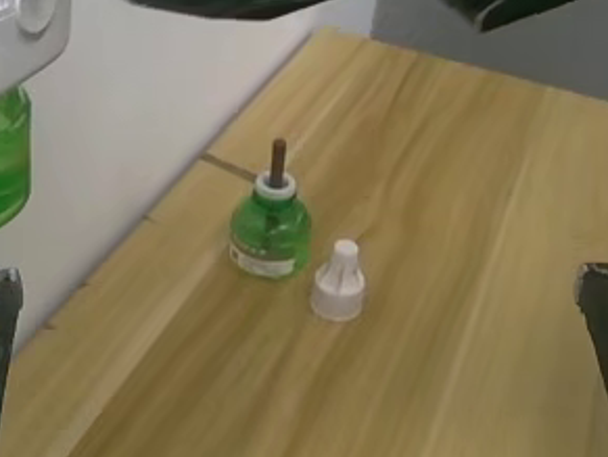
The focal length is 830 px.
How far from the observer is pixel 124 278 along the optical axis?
43.1cm

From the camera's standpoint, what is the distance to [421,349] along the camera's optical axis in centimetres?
41.5

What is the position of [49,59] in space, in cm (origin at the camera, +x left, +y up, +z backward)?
(5.4, 3.6, -17.3)

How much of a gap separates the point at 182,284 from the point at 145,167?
7.4cm

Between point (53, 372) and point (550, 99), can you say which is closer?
point (53, 372)

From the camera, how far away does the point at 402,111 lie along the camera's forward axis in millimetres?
593

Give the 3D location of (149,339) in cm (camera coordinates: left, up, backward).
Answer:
(7.6, -5.4, -40.0)

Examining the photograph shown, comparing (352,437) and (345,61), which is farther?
(345,61)

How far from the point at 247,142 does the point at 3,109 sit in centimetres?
36.7

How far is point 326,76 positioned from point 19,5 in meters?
0.48

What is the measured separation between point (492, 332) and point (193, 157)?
0.21m

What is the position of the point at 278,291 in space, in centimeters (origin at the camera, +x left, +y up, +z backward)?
(1.4, -3.3, -43.7)

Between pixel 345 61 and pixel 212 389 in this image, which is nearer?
pixel 212 389

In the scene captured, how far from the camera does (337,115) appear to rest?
1.899ft

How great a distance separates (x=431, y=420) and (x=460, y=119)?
274mm

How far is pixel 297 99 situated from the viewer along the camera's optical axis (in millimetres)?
591

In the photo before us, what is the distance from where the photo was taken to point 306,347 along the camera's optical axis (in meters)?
0.41

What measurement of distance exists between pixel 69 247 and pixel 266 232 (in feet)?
0.33

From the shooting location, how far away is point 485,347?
1.377 feet

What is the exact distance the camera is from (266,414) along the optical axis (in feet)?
1.22

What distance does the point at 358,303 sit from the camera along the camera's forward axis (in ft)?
1.39
